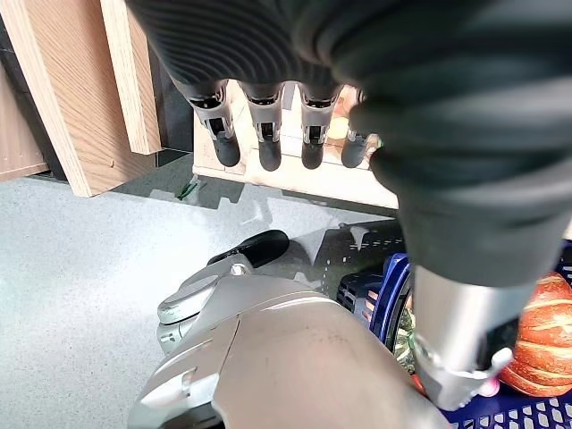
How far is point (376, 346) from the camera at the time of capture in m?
0.122

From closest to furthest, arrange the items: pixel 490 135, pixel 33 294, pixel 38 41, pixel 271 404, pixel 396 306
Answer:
1. pixel 490 135
2. pixel 271 404
3. pixel 38 41
4. pixel 396 306
5. pixel 33 294

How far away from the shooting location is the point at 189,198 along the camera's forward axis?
2.057 feet

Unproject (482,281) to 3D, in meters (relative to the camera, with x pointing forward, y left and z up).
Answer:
(0.054, -0.037, -0.010)

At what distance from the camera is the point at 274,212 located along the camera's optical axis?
0.650 meters

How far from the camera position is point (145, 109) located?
20.6 centimetres

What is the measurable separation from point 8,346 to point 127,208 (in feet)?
1.229

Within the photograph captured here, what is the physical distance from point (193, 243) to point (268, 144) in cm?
52.1

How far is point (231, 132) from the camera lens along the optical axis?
14.6 cm

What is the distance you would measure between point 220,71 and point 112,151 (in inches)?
7.61

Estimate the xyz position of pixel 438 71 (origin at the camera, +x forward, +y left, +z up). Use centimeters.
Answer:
(4.1, -2.1, 2.4)

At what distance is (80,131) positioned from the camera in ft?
0.641

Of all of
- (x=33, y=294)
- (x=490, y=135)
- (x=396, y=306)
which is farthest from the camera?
(x=33, y=294)

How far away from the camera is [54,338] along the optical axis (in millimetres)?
594

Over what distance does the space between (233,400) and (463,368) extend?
0.252ft

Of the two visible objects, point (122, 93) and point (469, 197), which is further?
point (122, 93)

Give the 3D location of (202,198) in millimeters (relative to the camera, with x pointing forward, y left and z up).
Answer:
(630, 201, 73)

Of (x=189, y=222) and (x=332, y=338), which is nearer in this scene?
(x=332, y=338)

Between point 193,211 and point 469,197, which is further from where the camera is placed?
point 193,211

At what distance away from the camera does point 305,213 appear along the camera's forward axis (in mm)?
660

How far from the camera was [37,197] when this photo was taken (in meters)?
0.582

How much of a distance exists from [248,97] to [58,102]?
0.141 meters
